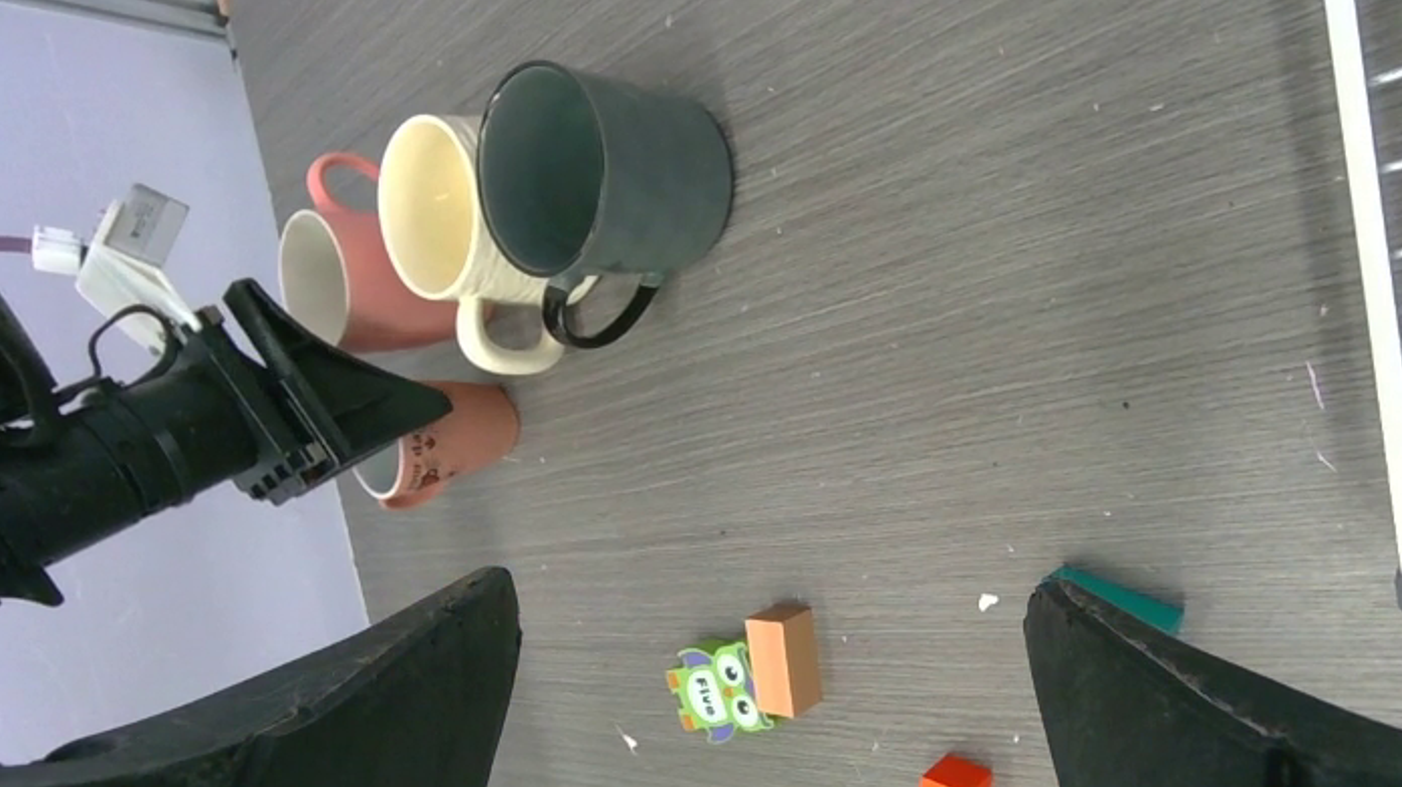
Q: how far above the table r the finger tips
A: 22.9 cm
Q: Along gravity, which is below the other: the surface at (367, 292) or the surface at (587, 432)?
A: the surface at (587, 432)
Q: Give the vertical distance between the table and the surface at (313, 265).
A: 9.5 cm
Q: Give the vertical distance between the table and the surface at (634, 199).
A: 7.1 cm
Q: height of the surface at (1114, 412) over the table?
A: 0.0 cm
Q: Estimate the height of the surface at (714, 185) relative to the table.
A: 1.7 cm
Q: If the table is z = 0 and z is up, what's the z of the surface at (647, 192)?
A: 6.2 cm
